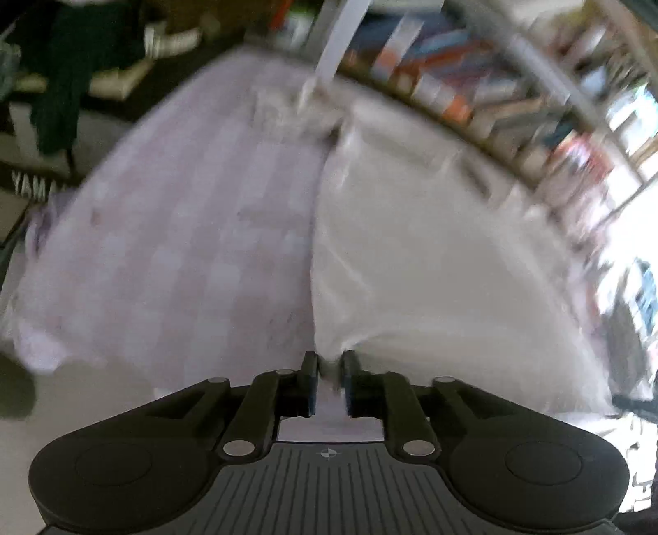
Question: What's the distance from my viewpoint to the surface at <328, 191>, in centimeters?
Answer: 33.6 cm

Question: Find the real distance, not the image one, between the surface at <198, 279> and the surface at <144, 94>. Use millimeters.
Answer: 297 mm

